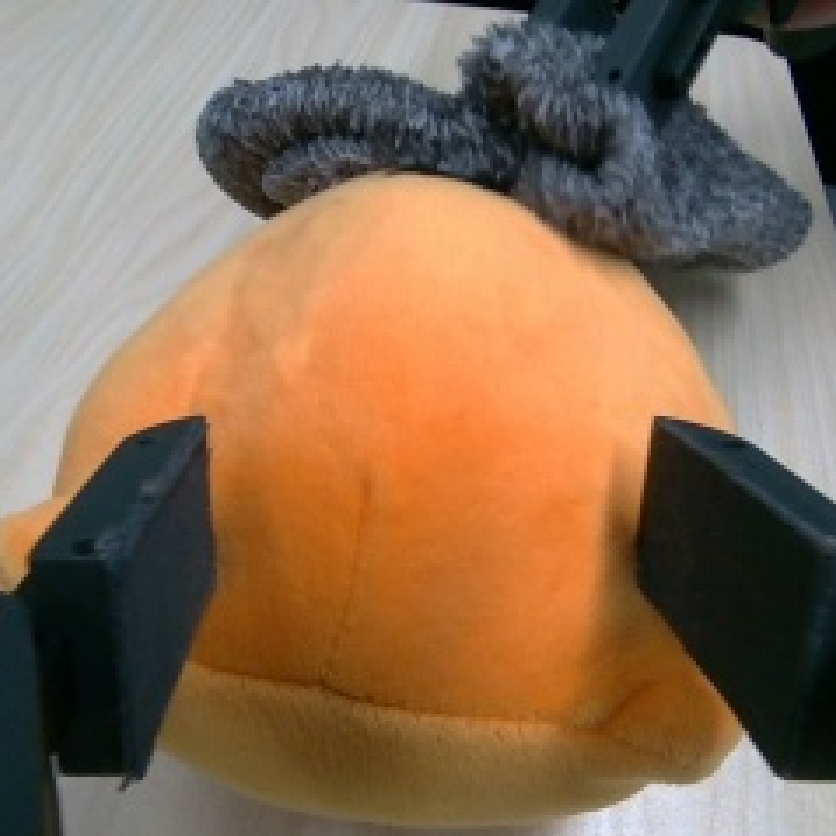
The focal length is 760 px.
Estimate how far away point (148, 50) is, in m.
0.399
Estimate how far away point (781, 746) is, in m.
0.073
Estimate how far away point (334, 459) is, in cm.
9.5
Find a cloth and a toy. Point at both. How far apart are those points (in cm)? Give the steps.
Cloth: pixel (526, 120), depth ≈ 14.7 cm
Toy: pixel (407, 473), depth ≈ 9.4 cm
Offset across the image ≈ 7.0 cm
Depth offset = 14.7 − 9.4 = 5.3 cm
Total distance = √(offset across the image² + depth offset²) = √(7.0² + 5.3²) = 8.8 cm
